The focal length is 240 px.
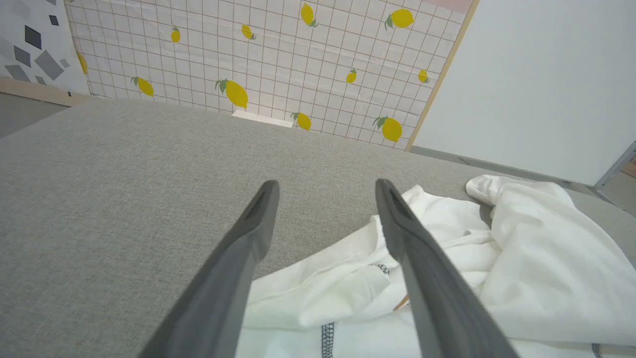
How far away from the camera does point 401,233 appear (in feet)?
0.260

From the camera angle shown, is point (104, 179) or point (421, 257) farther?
point (104, 179)

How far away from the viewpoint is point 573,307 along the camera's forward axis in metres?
0.160

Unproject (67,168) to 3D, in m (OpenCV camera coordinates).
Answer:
(-0.253, -0.001, 0.234)

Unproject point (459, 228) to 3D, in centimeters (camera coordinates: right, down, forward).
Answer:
(15.5, 6.4, 25.9)

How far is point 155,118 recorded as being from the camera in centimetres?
34.9

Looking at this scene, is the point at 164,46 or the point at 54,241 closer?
the point at 54,241

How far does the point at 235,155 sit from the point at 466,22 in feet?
2.701

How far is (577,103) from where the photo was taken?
3.303 feet

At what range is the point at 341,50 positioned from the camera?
2.572 feet

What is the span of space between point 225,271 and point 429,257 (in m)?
0.058

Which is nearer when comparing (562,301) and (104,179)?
(562,301)

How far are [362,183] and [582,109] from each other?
136.2cm

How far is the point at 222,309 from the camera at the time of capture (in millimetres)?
60

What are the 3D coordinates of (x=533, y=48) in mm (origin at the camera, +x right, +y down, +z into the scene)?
(842, -471, 898)

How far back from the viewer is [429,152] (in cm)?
116.5

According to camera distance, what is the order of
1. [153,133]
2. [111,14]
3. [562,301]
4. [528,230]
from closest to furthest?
[562,301] < [528,230] < [153,133] < [111,14]

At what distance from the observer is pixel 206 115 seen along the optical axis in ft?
1.279

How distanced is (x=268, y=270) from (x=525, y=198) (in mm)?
275

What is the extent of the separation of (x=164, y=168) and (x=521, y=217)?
355 mm

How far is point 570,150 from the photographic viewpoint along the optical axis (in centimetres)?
113.5

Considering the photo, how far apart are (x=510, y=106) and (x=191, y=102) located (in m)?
1.324

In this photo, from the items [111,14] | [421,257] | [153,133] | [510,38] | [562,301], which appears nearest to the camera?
[421,257]
